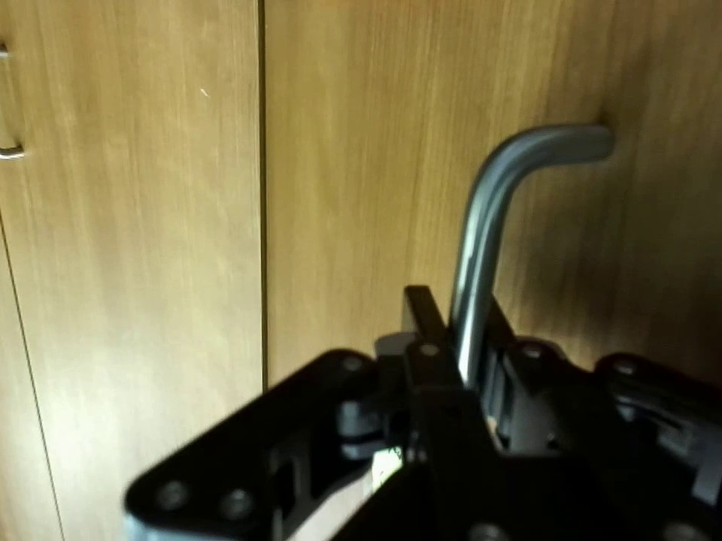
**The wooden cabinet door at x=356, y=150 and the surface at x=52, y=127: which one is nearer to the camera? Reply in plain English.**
The wooden cabinet door at x=356, y=150, I think.

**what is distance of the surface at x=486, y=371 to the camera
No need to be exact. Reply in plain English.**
146 mm from the camera.

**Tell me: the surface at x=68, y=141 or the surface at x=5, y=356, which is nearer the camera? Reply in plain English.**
The surface at x=68, y=141 is closer.

